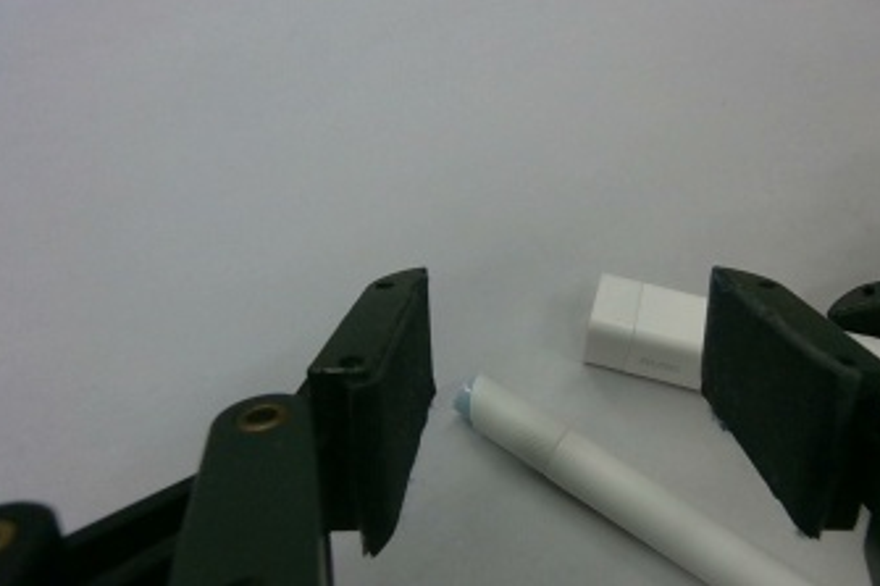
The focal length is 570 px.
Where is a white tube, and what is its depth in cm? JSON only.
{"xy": [705, 550], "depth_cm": 12.4}
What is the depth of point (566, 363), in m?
0.163
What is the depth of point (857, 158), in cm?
22.6
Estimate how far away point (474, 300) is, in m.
0.175
